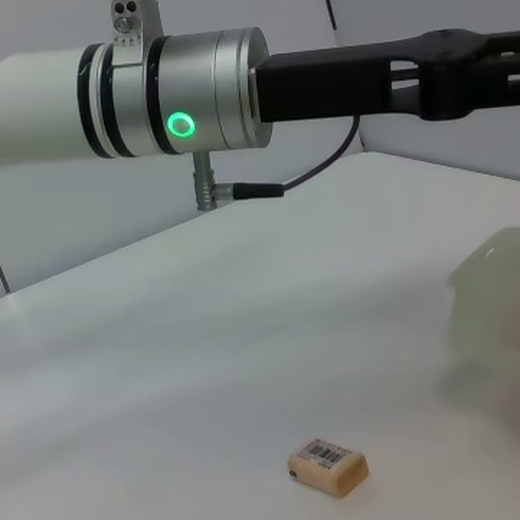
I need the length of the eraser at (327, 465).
3.6 centimeters, roughly.
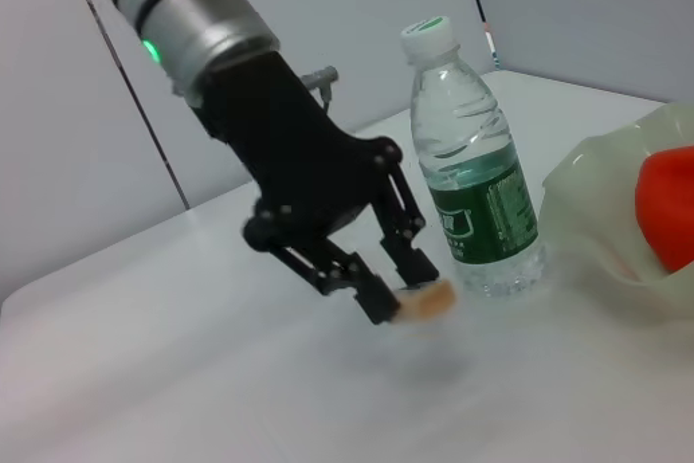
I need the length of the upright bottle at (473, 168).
17.8 centimeters, roughly.
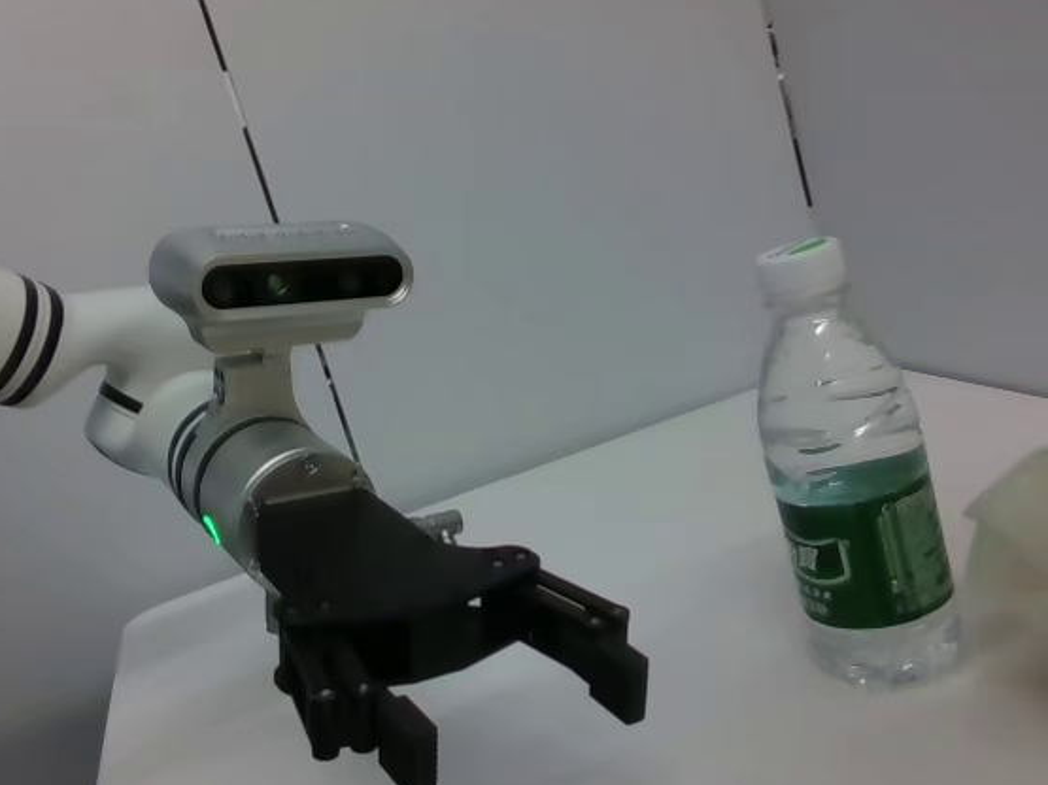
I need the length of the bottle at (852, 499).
17.9 centimeters, roughly.
